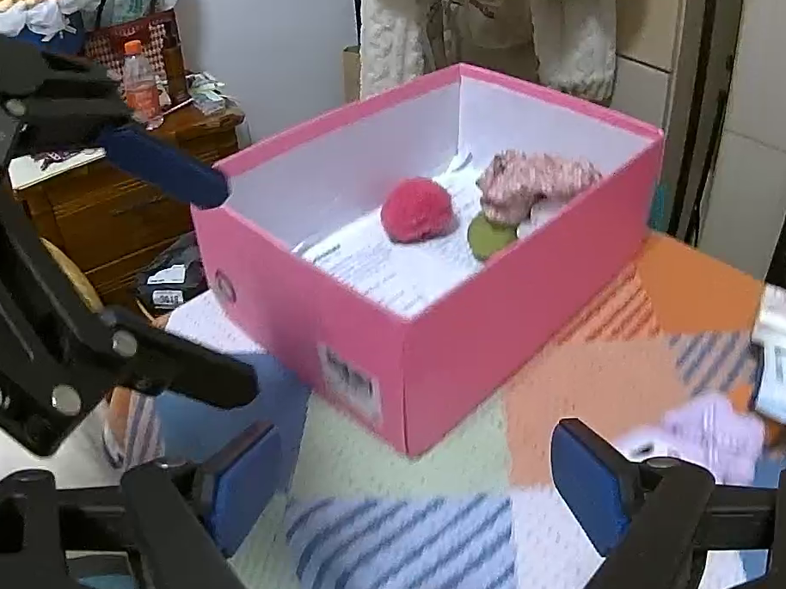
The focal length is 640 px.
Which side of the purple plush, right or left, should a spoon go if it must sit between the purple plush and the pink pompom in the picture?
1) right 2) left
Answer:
2
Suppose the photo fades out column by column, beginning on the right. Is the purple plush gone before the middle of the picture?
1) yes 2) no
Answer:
1
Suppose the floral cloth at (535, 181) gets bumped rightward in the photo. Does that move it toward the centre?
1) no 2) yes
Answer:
1
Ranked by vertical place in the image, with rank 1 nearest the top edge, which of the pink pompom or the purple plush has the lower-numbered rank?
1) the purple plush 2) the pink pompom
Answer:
2
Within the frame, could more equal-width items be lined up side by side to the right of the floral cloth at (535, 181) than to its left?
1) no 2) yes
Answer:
1
